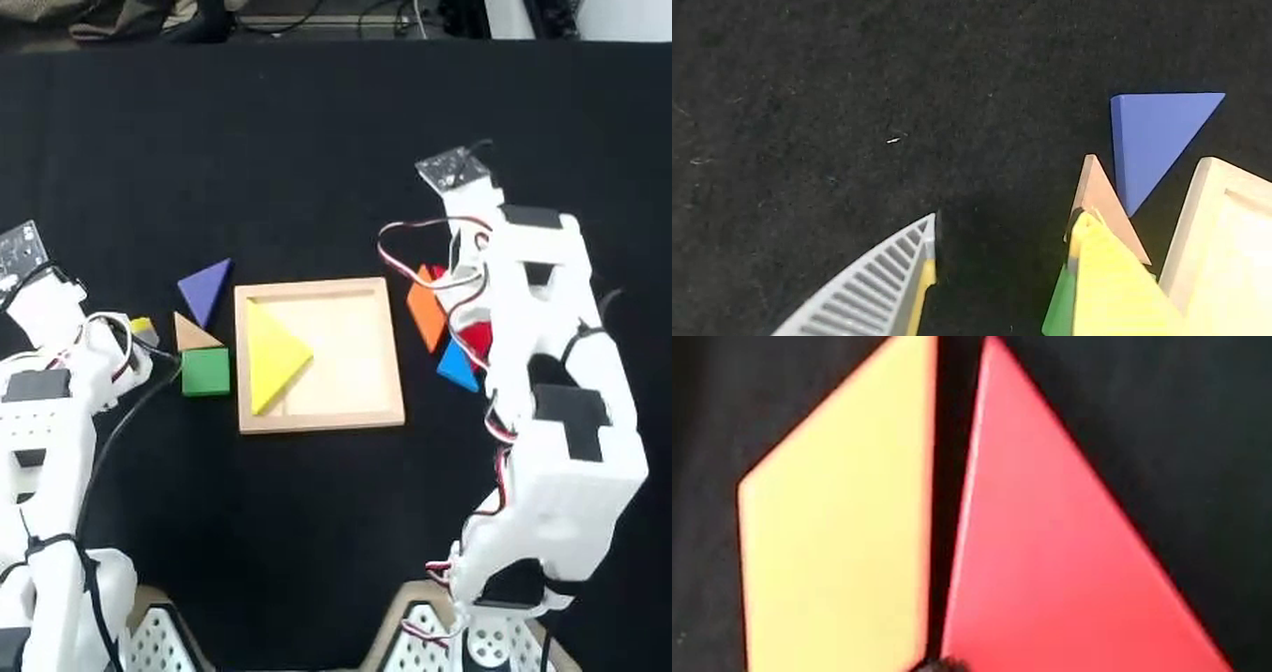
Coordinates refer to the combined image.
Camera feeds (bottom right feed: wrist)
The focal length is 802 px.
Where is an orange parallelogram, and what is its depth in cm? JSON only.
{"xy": [833, 552], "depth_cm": 11.7}
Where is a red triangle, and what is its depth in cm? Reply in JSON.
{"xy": [1069, 642], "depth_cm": 11.8}
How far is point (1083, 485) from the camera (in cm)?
11.4
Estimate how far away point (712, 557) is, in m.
0.12
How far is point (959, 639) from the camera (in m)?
0.12
